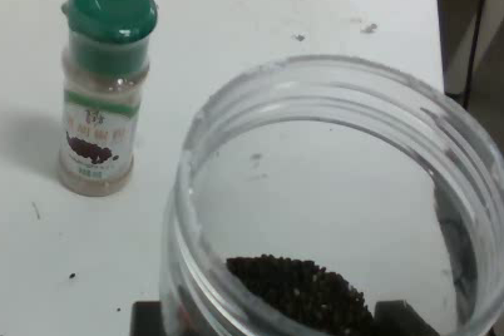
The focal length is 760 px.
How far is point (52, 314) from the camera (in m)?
0.342
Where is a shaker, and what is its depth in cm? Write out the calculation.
Location: (107, 90)
Edge pixels: (64, 85), (142, 87)
Span in pixels = √((142 - 64)² + (87 - 85)²) = 78 px
Real span ≈ 3.4 cm
Distance = focal length × real span / span in pixels = 760 × 3.4 / 78 = 33.1 cm
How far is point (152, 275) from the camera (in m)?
0.359
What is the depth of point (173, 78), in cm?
43.3
